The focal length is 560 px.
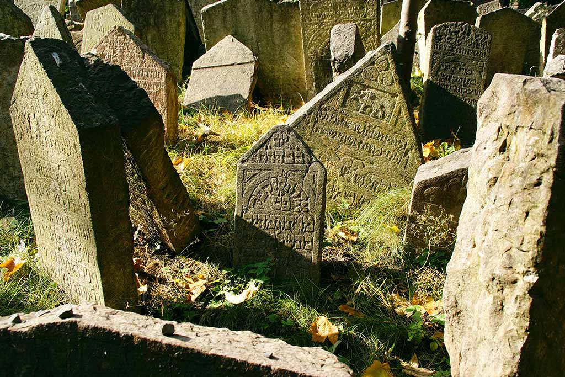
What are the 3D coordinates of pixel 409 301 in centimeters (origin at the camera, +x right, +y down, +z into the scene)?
(85, 76, 376)

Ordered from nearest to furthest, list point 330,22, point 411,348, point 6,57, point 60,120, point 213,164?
point 60,120 < point 411,348 < point 6,57 < point 213,164 < point 330,22

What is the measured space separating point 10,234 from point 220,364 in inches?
105

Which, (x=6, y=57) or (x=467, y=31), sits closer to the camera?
(x=6, y=57)

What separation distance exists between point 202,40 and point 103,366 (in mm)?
7733

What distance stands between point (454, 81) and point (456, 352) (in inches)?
168

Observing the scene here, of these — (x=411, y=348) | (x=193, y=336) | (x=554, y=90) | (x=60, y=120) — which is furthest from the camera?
(x=411, y=348)

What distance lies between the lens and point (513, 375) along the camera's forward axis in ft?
6.05

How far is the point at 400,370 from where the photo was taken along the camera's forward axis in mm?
3168

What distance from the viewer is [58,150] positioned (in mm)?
2893

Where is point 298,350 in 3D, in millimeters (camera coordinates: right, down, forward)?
(64, 639, 2205)

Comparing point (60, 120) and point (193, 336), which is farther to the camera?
point (60, 120)

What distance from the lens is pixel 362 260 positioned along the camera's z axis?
411 centimetres

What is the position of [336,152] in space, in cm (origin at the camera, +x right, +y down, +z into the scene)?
(47, -31, 480)

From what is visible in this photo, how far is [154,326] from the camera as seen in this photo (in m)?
2.20

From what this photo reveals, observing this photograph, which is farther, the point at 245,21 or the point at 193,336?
the point at 245,21

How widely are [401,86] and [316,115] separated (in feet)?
2.44

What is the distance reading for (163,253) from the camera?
4133mm

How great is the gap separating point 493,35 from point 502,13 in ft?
1.01

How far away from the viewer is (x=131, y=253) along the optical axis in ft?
10.3

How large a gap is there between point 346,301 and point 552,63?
11.6 ft

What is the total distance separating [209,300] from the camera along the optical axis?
12.0 ft

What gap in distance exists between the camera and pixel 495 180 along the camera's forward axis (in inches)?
76.9
